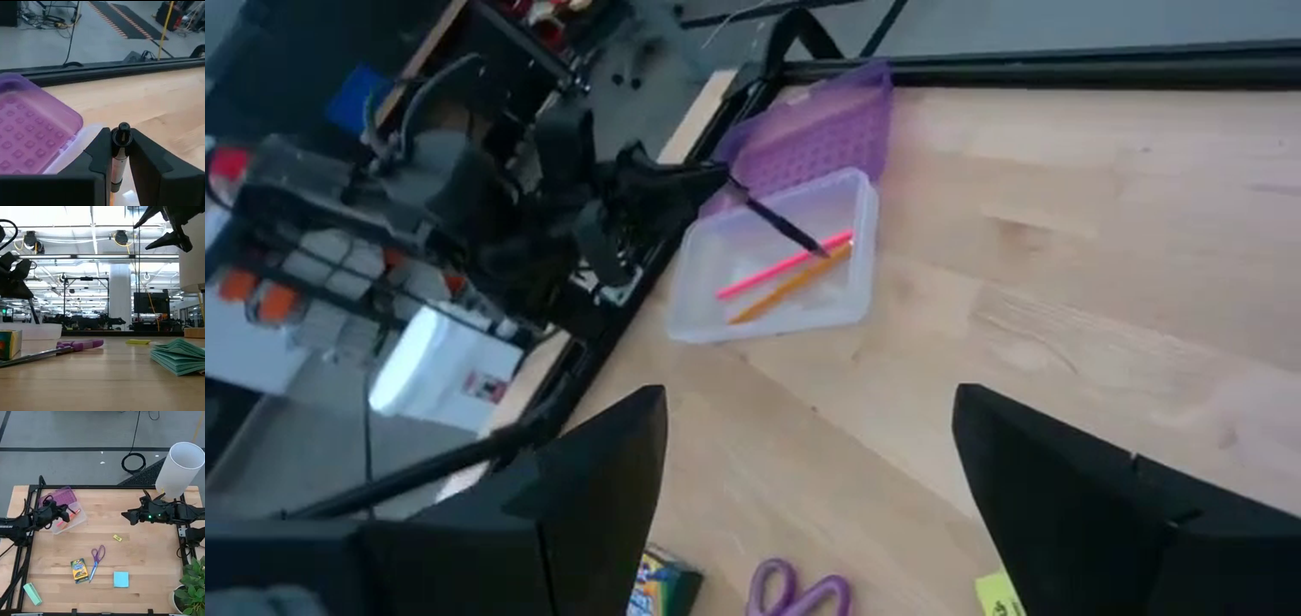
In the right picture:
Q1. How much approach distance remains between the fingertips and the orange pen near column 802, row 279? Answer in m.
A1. 0.37 metres.

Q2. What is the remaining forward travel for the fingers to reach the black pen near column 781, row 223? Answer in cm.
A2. 38 centimetres.

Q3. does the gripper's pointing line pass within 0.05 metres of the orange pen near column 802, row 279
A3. No.

